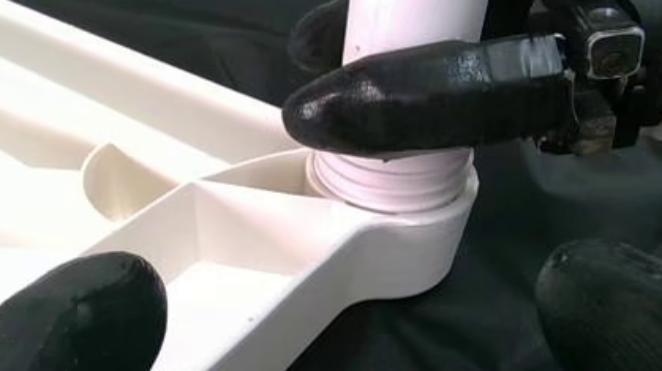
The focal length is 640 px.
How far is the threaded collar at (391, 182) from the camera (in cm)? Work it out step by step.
Physical span ~ 4.5 cm
Edges: (308, 182), (468, 182)
Span in pixels = 468 - 308 = 160 px
Depth = focal length * physical span / span in pixels = 640 * 4.5 / 160 = 18.0 cm
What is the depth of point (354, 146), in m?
0.153
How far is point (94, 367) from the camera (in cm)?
7.5
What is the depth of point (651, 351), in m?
0.073
